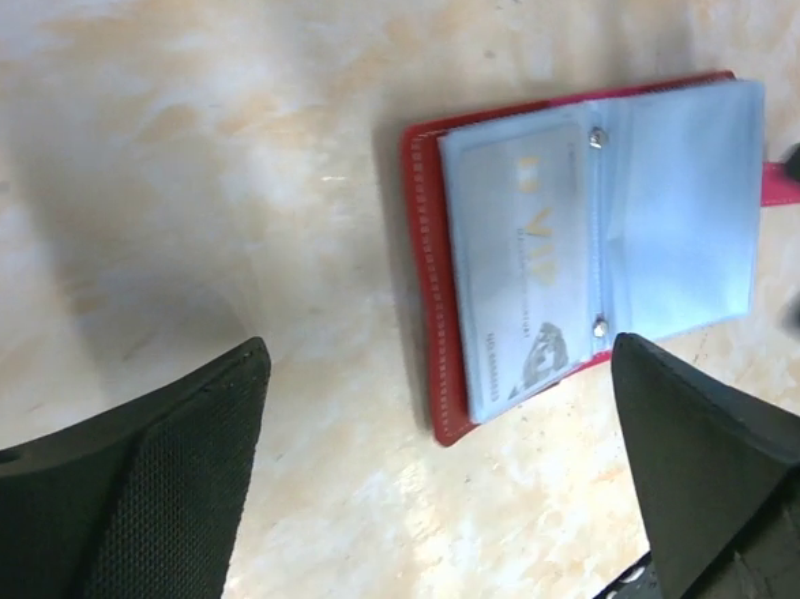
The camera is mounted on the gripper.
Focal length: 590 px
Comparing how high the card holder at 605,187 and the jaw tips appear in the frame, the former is higher.
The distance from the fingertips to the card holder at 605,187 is 9.3cm.
